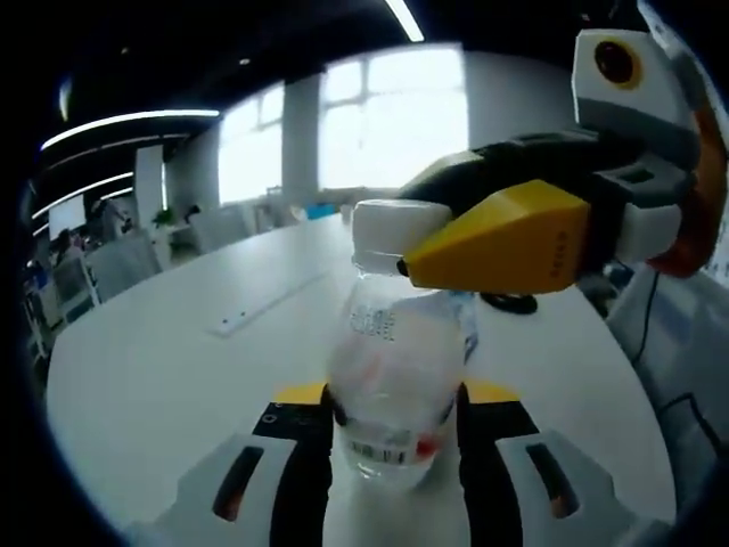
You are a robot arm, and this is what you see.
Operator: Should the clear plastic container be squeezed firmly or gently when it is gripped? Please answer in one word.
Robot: Gently
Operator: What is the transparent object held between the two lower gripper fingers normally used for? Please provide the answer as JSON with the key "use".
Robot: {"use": "holding liquids for drinking"}
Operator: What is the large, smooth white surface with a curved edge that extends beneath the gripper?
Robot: A white table
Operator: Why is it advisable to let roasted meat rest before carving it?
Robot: Resting allows the juices to redistribute, so that the meat remains moist when it is carved.
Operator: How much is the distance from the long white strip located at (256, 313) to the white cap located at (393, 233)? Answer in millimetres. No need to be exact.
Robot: That's roughly 366mm.
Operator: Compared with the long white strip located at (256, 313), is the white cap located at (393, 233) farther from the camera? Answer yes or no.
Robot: no
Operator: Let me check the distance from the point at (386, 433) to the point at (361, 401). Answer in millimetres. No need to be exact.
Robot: roughly 17mm
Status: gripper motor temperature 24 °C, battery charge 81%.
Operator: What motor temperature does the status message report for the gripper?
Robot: The reported gripper motor temperature is 24 °C.
